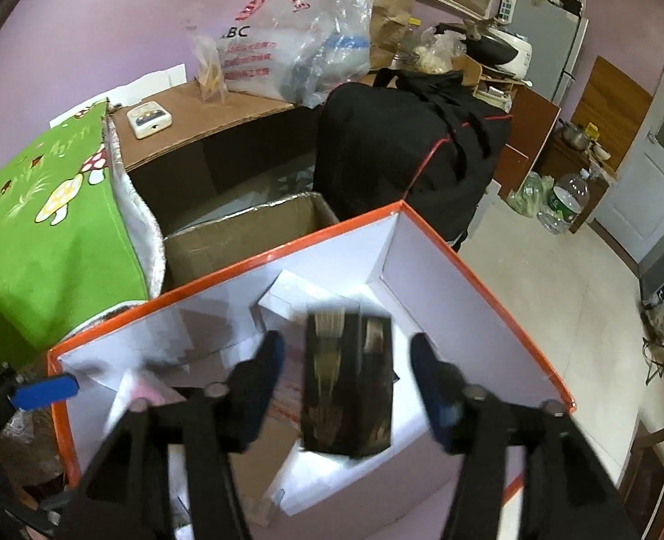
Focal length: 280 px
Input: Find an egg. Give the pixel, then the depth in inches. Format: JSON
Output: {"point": null, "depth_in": null}
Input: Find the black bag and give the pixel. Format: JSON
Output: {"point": [412, 153]}
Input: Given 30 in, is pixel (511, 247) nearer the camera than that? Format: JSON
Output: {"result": false}
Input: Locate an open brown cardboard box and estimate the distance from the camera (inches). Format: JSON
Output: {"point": [243, 240], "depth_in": 16.2}
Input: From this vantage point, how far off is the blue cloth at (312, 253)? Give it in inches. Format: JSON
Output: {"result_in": null}
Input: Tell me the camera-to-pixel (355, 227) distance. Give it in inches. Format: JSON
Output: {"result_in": 8.9}
